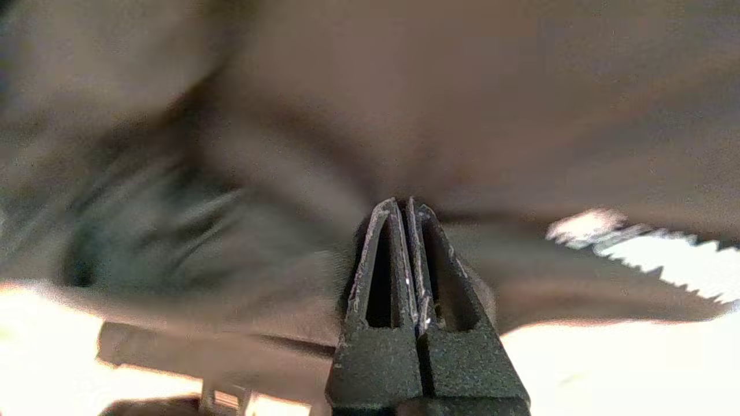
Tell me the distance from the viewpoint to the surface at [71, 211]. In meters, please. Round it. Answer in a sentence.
The z-distance from the camera to the surface at [71, 211] is 0.16 metres.
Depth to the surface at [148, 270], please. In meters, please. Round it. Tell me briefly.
The depth at the surface at [148, 270] is 0.17 metres.
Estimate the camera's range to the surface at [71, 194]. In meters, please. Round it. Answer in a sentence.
Measured from the camera, the surface at [71, 194] is 0.16 metres away.
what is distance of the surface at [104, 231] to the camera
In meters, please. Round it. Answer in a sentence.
Seen from the camera, the surface at [104, 231] lies at a depth of 0.16 metres.
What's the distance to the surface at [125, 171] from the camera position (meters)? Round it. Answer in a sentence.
The surface at [125, 171] has a depth from the camera of 0.16 metres.
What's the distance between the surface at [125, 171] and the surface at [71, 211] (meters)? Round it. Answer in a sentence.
A straight line from the surface at [125, 171] to the surface at [71, 211] would be 0.03 metres long.
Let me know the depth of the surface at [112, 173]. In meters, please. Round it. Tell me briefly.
The surface at [112, 173] is at a depth of 0.16 metres.
